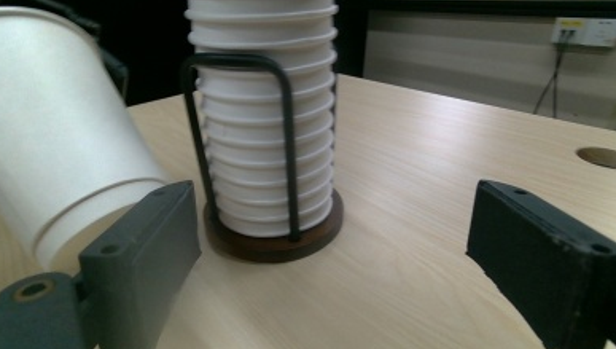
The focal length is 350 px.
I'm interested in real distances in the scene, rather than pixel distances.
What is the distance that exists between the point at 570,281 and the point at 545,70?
4.845 feet

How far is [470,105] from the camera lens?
0.493m

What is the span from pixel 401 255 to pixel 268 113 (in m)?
0.128

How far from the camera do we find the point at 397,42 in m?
1.643

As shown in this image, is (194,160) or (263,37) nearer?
(263,37)

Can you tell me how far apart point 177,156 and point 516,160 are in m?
0.352

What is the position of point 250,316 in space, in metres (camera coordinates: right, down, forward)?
(-0.032, 0.079, 0.192)

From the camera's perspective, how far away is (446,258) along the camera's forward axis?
0.226m

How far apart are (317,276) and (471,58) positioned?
1.479 m

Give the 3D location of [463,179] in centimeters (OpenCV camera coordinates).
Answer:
(14.2, 0.4, 31.7)

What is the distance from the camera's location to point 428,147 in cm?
37.7

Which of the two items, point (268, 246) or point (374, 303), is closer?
point (374, 303)

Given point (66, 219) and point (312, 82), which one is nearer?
point (66, 219)

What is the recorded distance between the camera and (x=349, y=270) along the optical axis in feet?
0.723

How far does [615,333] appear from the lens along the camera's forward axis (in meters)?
0.065

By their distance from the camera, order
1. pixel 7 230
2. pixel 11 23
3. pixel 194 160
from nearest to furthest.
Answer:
1. pixel 11 23
2. pixel 7 230
3. pixel 194 160

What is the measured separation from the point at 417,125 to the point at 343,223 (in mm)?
229

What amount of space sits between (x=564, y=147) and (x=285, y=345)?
36.2cm

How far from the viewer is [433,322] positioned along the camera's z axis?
0.605 feet

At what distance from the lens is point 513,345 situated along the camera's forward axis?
6.77 inches

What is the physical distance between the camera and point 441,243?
24.0cm

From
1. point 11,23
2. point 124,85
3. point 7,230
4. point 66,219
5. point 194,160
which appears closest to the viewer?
point 66,219

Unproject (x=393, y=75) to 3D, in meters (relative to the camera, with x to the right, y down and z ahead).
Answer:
(0.426, -0.489, 1.722)
